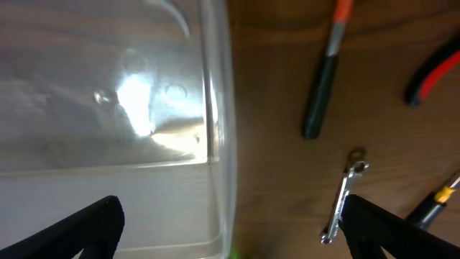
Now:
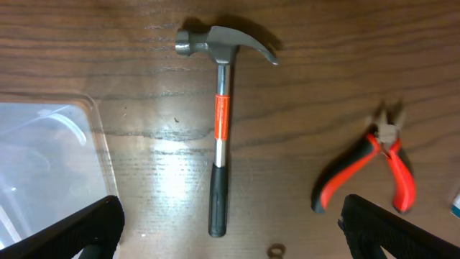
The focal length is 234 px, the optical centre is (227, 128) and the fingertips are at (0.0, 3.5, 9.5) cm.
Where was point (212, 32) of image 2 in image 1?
out of view
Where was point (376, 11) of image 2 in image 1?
out of view
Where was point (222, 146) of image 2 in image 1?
[339, 30]
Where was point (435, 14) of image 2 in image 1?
out of view
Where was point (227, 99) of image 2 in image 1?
out of view
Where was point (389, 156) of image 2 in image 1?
out of view
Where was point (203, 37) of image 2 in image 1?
out of view
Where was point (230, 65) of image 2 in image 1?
out of view
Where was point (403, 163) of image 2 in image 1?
out of view
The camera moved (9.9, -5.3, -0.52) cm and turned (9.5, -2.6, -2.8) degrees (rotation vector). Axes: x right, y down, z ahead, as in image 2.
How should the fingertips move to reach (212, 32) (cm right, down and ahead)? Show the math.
Match in image 1: out of view, so can't triangulate
Depth ≈ 14.6 cm
Right of the camera = (x − centre x) × depth ÷ focal length = (212 − 227) × 14.6 ÷ 234 = -0.9 cm
Down from the camera = (y − centre y) × depth ÷ focal length = (32 − 128) × 14.6 ÷ 234 = -6.0 cm
Offset = (right, down, depth) − fingertips = (-0.9, -6.0, 14.6) − (0.0, 3.5, 9.5) = (-0.9, -9.5, 5.1) cm
Would the fingertips close on that exact spot? no
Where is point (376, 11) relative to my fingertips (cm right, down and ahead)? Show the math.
Match in image 1: out of view, so can't triangulate
Depth ≈ 15.1 cm
Right of the camera ≈ 9.8 cm
Down from the camera ≈ -7.7 cm
Offset = (right, down, depth) − fingertips = (9.8, -7.7, 15.1) − (0.0, 3.5, 9.5) = (9.8, -11.2, 5.6) cm
Would the fingertips close on that exact spot? no
